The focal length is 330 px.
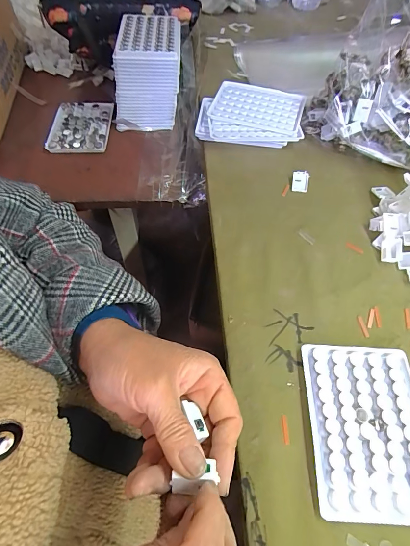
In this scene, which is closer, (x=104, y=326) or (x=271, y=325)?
(x=104, y=326)

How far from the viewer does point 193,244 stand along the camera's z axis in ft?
3.451

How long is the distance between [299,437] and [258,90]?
0.465m

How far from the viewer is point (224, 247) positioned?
0.360 m

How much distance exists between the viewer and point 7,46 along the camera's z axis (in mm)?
556

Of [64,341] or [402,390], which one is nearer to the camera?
[64,341]

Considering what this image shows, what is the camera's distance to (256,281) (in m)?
0.339

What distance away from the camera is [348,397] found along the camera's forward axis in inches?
10.83

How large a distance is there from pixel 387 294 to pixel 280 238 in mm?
125

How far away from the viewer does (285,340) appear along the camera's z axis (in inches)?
12.19

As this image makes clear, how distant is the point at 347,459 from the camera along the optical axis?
0.251 meters

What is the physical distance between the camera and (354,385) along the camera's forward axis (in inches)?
11.05

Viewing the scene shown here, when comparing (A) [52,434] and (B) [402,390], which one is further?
(B) [402,390]

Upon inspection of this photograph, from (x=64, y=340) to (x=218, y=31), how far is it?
27.07 inches

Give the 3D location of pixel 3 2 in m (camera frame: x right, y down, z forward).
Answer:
(-0.354, -0.475, 0.575)

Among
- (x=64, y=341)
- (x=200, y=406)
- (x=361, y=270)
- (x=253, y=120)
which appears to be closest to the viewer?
(x=200, y=406)

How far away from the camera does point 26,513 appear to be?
177mm

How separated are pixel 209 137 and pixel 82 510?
438 millimetres

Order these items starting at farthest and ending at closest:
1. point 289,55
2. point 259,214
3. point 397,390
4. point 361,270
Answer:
point 289,55, point 259,214, point 361,270, point 397,390

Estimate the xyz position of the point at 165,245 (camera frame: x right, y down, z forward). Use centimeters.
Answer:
(-13.1, -9.2, 108.7)

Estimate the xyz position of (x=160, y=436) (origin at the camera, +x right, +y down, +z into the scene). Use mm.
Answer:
(-27, 100, 199)

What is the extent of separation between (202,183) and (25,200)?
0.238 m

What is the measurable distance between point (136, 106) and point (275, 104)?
214 mm
